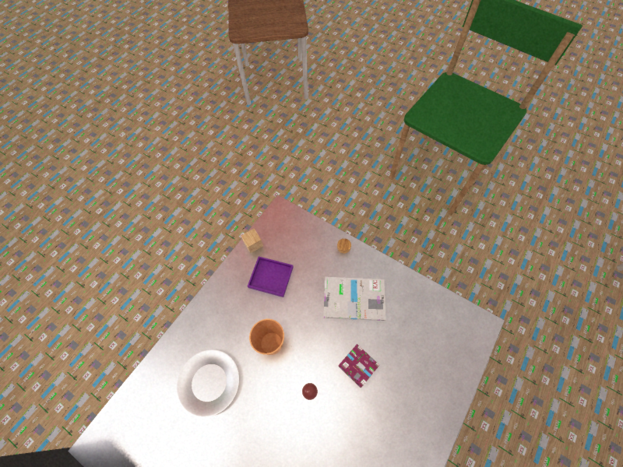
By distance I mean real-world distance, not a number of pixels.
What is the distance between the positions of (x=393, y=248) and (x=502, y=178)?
795 mm

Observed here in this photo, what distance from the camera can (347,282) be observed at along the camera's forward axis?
1023 millimetres

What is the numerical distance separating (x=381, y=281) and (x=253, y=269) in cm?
37.2

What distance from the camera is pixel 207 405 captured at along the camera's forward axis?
0.889m

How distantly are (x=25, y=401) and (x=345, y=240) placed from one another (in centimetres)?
160.1

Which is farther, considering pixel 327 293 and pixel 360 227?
pixel 360 227

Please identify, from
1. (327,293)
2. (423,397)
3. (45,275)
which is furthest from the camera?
(45,275)

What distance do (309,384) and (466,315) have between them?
0.471 meters

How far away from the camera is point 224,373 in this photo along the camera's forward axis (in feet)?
3.037

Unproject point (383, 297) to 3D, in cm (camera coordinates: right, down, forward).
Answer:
(20.3, 18.1, 100.1)

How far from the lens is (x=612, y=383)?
153.7cm

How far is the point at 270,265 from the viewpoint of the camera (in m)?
1.062

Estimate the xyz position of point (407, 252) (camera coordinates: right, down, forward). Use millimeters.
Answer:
(496, 98, 1836)

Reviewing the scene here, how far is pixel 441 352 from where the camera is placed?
0.941 m

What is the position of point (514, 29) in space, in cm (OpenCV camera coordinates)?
(82.7, -83.3, 144.9)

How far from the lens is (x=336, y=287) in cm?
101.7

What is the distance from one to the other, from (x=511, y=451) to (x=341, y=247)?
1.158 metres

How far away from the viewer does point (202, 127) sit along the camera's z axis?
225.9cm

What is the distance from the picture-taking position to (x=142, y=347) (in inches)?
64.83

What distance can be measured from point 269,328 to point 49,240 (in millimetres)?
1631

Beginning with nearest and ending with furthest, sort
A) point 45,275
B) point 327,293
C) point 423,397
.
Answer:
1. point 423,397
2. point 327,293
3. point 45,275

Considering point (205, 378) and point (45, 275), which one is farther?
point (45, 275)
